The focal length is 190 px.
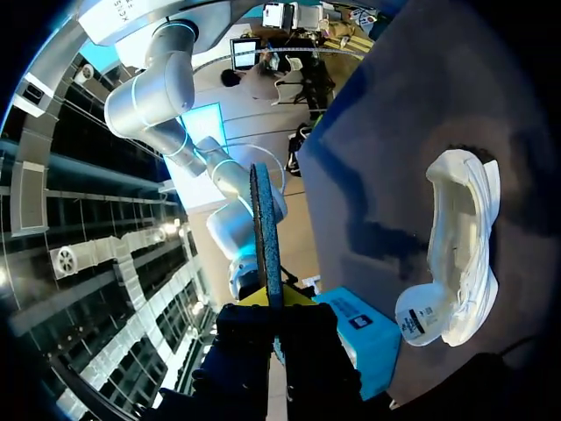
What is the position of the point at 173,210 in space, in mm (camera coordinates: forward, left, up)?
(6229, 3959, 150)

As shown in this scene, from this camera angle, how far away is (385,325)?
360 millimetres

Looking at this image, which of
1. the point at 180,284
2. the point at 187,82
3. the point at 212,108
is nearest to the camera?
the point at 187,82

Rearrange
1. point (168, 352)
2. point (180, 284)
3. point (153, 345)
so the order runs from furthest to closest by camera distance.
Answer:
1. point (180, 284)
2. point (168, 352)
3. point (153, 345)

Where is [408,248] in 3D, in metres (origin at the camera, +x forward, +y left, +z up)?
(0.313, -0.271, -0.070)

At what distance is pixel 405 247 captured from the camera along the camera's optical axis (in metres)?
0.324

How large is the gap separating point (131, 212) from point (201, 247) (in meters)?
3.802

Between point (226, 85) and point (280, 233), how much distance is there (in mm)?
1933

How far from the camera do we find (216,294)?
7.957ft

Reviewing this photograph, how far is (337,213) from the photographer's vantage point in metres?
0.639

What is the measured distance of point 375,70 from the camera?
0.856 ft

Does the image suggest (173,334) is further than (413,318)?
Yes

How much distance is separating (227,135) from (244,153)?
0.982ft

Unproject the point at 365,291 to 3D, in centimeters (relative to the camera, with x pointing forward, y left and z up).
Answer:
(50.7, -27.7, -24.3)

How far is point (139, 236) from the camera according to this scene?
417.4 cm

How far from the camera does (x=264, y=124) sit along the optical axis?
6.524ft

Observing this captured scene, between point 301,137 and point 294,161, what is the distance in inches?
10.19

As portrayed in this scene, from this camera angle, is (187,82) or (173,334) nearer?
(187,82)

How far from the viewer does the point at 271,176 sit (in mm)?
2200

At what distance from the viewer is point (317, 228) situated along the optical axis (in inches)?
34.83

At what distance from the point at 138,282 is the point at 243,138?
14.993 feet

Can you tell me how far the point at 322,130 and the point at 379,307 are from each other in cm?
61.2
